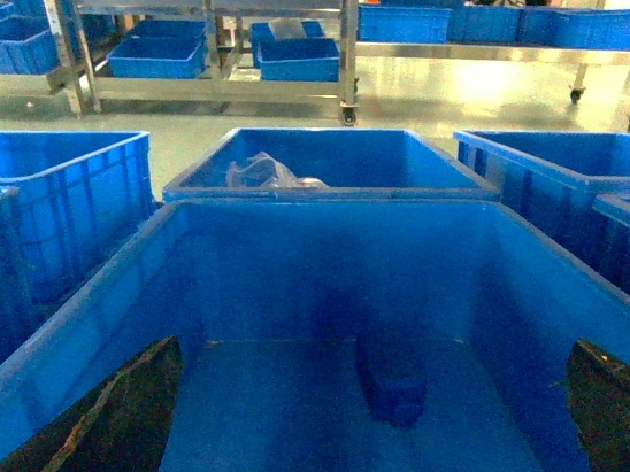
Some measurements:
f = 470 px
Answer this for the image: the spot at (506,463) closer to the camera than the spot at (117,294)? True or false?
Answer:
false
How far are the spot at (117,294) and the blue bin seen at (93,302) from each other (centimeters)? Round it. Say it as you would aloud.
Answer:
three centimetres
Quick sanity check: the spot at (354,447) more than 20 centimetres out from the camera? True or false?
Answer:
true
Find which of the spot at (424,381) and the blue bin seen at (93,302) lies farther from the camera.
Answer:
the spot at (424,381)
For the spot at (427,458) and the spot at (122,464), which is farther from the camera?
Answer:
the spot at (427,458)
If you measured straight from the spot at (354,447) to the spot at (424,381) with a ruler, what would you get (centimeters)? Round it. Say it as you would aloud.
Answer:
eight centimetres
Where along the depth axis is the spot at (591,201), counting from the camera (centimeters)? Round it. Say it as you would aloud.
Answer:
forty-seven centimetres
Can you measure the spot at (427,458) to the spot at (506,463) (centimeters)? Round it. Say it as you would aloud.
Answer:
six centimetres
